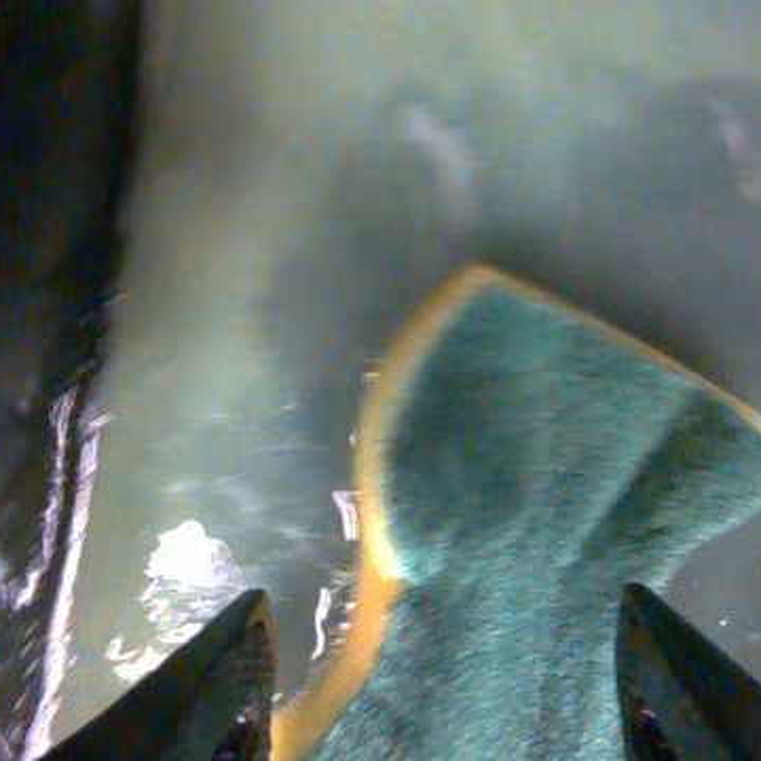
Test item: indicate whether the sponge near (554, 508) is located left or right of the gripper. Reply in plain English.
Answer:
The sponge near (554, 508) is positioned to the gripper's right.
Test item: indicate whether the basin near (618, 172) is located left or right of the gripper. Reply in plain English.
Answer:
The basin near (618, 172) is positioned to the gripper's right.
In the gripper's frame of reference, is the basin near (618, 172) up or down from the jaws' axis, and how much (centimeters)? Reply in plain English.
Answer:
The up/down offset of the basin near (618, 172) from the tool axis, in the gripper's frame, is 5.0 cm up.
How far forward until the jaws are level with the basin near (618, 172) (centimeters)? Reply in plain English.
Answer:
The approach depth from the fingertips to the basin near (618, 172) is about 6.9 cm.
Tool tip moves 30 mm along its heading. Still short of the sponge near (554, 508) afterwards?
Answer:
Yes.
